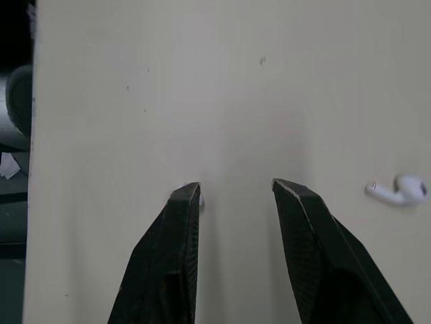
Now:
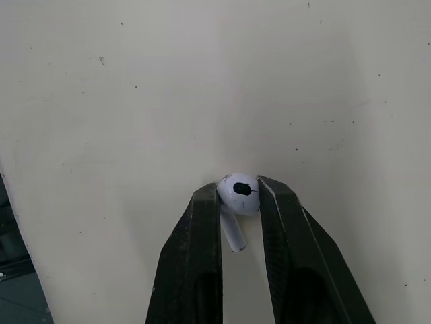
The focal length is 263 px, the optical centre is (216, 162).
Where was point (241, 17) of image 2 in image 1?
[227, 69]
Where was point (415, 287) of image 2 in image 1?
hidden
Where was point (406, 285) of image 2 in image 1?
hidden
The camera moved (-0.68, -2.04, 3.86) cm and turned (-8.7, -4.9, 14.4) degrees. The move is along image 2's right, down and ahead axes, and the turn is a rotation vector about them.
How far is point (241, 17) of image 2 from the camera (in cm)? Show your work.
Match in image 1: (227, 69)
Lens distortion: small
Corrected for the turn = (227, 69) rotated by (8.7, 4.9, -14.4) degrees = (220, 18)
Disparity in x = 220 − 241 = -21 px
Pixels from centre = 220 − 216 = 4 px
Depth = (focal length × move right − pixels from centre × move ahead) ÷ disparity = (263 × (-0.68) − 4 × 3.86) ÷ (-21) = (-178.84 − 15.44) ÷ (-21) = -194.28 ÷ (-21) = 9.3 cm
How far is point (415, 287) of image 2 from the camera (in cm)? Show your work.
Match in image 1: hidden, so can't triangulate
Estimated depth ≈ 11.0 cm
